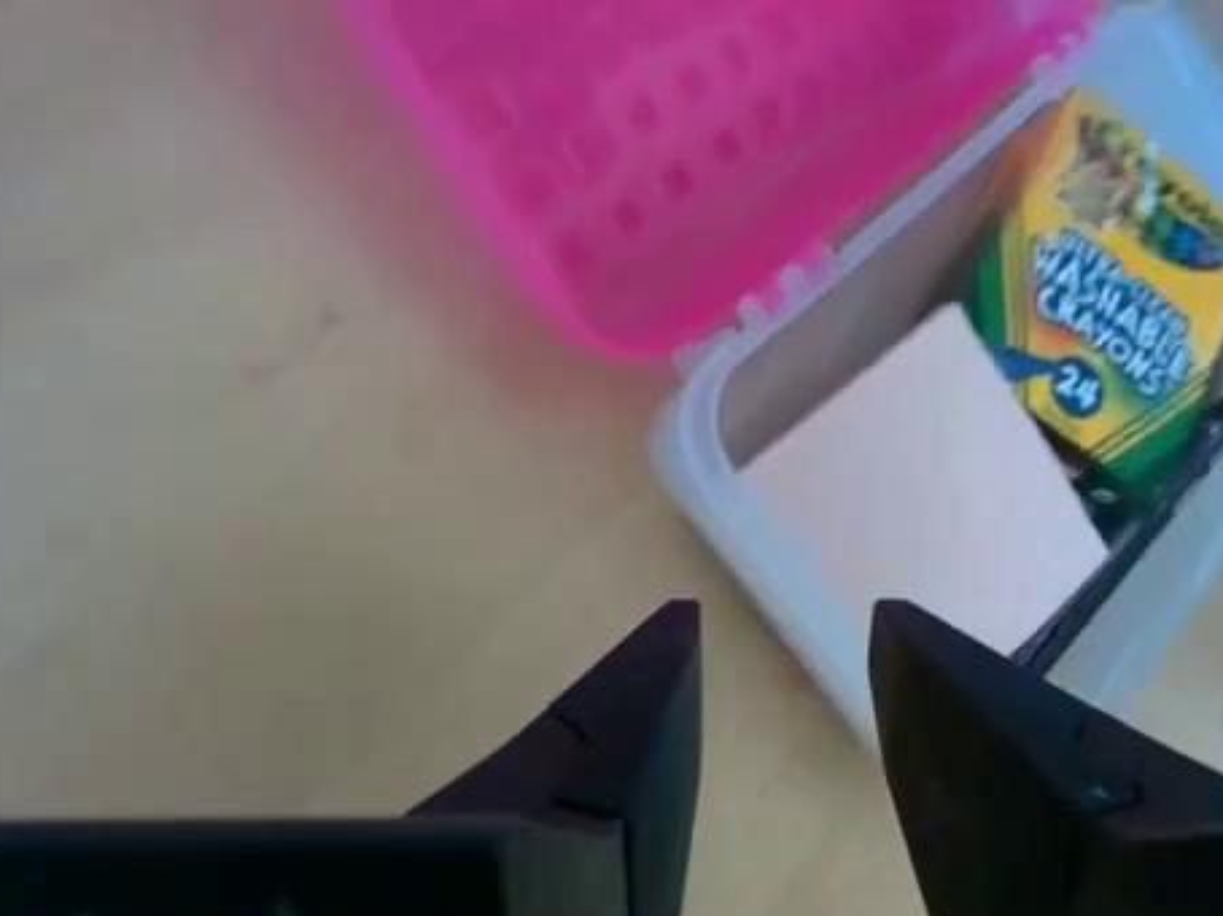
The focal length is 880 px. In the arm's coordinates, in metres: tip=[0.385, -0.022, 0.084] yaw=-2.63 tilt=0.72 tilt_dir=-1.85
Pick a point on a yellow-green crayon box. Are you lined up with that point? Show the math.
Yellow-green crayon box: at (1111, 284)
Where the gripper would land if it went straight down: (533, 634)
Error right in the image ≈ 0.139 m
Error up in the image ≈ 0.089 m
Image right, in the arm's axes = (cos(yaw), sin(yaw)) = (cos(-2.63), sin(-2.63)) = (-0.872, -0.490)
Image up, in the arm's axes = (-sin(yaw), cos(yaw)) = (0.490, -0.872)
Move = error right * image right + error up * image up = 0.139 * (-0.872, -0.490) + 0.089 * (0.490, -0.872) = (-0.078, -0.146) m
Target = tip + move = (0.385, -0.022) + (-0.078, -0.146) = (0.307, -0.168) m
Length of the move = sqrt((-0.078)^2 + (-0.146)^2) = 0.166 m
Lined up (within 0.02 m)? 0.166 >= 0.02, so no
